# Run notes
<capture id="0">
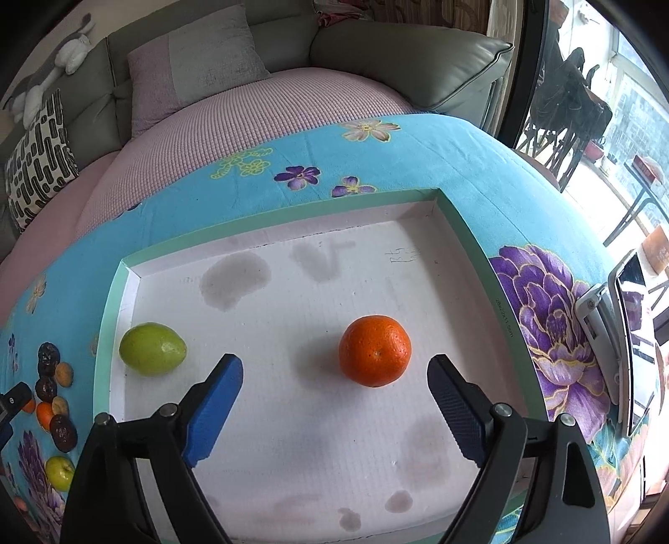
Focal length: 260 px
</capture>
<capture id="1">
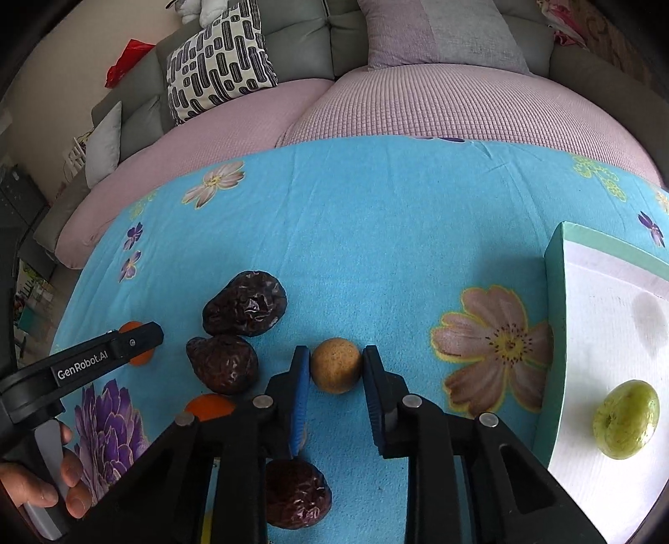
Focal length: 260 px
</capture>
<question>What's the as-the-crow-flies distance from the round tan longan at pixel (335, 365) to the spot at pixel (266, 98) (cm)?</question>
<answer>64.1</answer>
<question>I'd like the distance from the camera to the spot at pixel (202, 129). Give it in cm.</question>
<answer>46.4</answer>
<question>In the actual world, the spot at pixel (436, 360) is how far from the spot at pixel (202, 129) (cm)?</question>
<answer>65.0</answer>
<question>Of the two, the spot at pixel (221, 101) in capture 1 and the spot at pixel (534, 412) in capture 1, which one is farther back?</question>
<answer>spot at pixel (221, 101) in capture 1</answer>
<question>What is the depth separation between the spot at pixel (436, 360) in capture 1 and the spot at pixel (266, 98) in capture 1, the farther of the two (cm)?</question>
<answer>37.0</answer>
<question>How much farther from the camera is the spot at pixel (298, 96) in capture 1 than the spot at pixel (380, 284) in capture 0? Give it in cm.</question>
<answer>31.2</answer>
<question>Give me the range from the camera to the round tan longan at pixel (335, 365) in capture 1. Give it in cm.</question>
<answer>11.0</answer>
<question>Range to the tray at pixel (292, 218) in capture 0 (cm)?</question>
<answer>19.1</answer>
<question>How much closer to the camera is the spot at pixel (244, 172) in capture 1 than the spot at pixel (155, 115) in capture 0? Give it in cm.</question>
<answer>18.2</answer>
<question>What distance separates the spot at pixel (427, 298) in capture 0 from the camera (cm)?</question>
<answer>17.1</answer>
